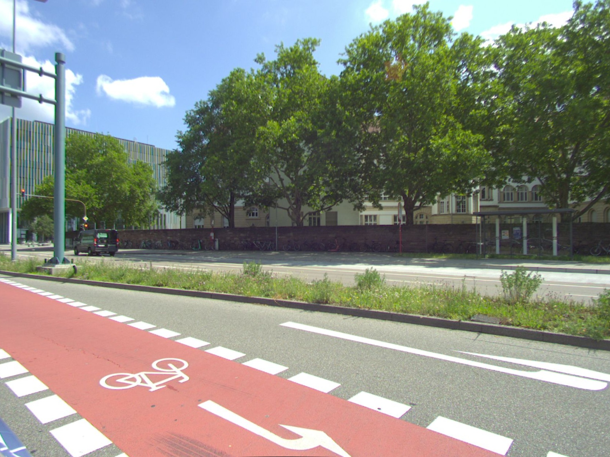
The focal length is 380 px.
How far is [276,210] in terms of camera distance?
44.8 metres

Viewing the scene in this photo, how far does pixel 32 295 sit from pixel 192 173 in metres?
28.6

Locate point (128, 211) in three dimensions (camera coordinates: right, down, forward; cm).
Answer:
(-2734, -260, 5772)

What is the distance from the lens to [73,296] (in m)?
8.61

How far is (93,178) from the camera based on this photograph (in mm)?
49526

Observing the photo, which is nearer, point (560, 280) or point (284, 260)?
point (560, 280)

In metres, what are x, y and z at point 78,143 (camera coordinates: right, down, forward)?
(-30.59, -11.22, 50.12)

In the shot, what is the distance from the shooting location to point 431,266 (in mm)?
19696

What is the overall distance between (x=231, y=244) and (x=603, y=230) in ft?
97.5

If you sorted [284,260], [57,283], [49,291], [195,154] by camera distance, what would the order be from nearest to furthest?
1. [49,291]
2. [57,283]
3. [284,260]
4. [195,154]

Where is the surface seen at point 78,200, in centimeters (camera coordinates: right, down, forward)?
(-2794, -333, 4572)

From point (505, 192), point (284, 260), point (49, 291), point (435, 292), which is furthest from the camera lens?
point (505, 192)

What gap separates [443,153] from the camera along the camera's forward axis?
22762mm

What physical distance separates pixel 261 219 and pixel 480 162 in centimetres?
4007

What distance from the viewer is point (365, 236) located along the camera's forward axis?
31904mm

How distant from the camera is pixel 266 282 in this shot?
8623mm

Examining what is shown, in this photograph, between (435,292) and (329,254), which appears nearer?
(435,292)

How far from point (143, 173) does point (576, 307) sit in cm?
5808

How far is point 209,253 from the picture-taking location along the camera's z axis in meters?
36.3

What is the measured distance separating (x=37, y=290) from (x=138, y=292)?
301 centimetres

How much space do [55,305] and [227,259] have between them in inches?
884

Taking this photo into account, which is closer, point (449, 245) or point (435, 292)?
point (435, 292)

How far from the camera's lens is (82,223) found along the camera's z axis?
178 feet
